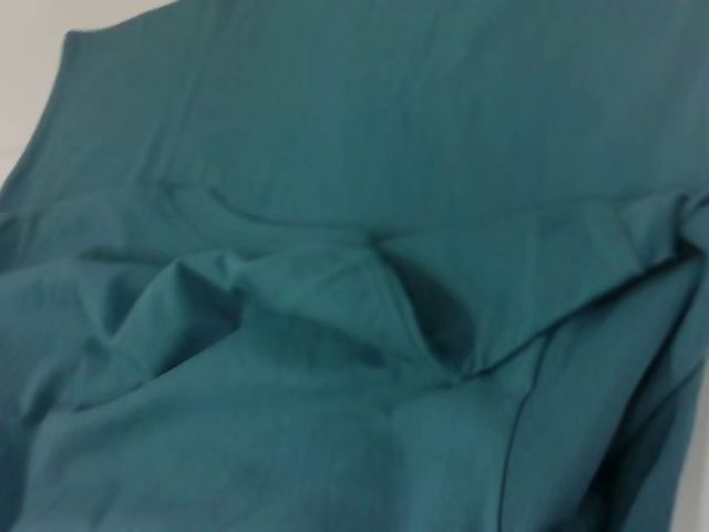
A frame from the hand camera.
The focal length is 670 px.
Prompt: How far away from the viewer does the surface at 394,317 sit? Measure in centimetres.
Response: 31.1 cm

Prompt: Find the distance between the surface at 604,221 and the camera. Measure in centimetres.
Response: 28.5 cm

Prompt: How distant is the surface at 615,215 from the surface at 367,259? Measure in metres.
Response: 0.115 m

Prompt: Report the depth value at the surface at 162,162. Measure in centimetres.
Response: 47.2 cm

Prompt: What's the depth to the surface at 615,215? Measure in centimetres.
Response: 28.4 cm

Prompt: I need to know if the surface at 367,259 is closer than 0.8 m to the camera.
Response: yes

